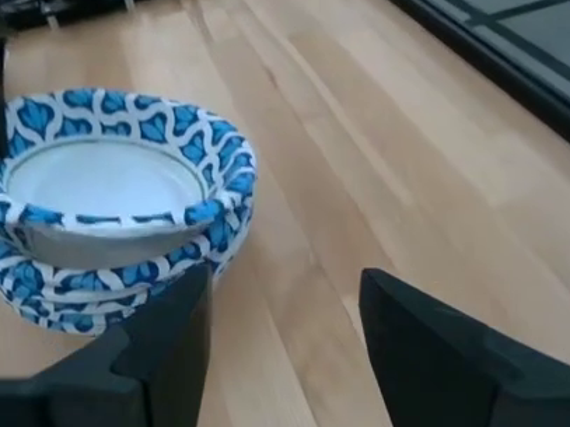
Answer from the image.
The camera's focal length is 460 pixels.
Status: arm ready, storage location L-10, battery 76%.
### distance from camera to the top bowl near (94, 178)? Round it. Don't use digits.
thirty centimetres

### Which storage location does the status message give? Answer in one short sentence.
The storage location is L-10.

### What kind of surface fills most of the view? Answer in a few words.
A light wooden surface

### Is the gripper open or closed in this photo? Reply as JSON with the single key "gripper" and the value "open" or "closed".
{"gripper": "open"}

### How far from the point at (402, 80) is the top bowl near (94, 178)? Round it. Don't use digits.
thirty-three centimetres

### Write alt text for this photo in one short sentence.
Blue-and-white patterned bowls sit stacked on a light wooden surface near two dark gripper fingers.

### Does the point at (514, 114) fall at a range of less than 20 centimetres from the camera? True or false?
false

